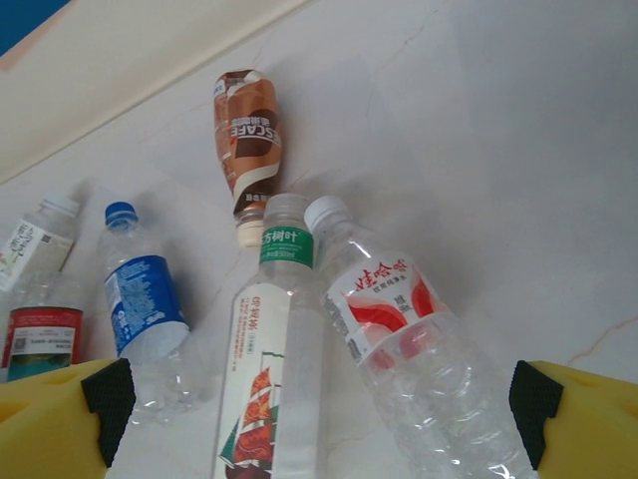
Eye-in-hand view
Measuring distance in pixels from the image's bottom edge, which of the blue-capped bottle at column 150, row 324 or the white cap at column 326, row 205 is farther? The white cap.
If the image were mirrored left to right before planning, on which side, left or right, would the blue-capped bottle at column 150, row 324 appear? Right.
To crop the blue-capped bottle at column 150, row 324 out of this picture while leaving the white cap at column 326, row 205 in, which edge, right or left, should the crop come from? Left.
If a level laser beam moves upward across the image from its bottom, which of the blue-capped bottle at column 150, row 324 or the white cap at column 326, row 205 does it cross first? The blue-capped bottle.
